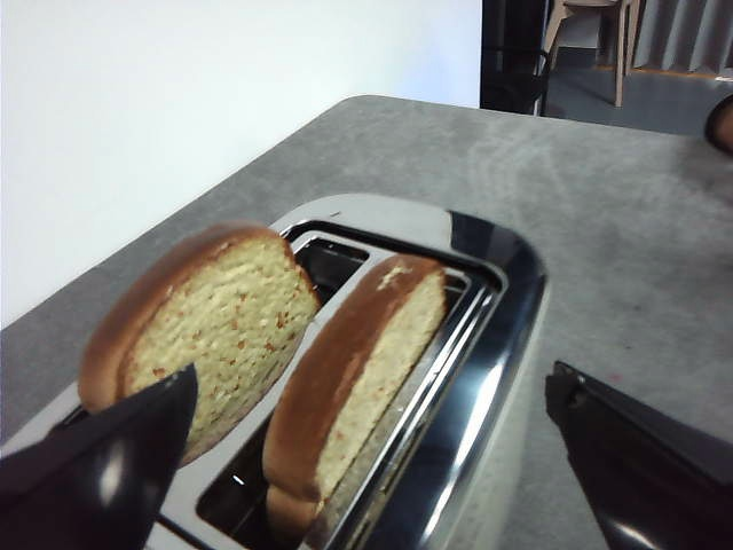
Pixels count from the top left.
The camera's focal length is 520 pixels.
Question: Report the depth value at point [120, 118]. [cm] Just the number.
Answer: 58.1

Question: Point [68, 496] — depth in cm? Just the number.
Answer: 8.4

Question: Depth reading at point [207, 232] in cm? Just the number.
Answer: 21.0

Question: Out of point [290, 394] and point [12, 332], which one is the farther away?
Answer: point [12, 332]

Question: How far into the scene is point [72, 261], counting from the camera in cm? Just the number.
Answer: 57.8

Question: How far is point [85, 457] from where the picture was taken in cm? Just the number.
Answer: 8.7

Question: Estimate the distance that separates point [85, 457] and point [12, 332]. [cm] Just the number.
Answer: 54.0

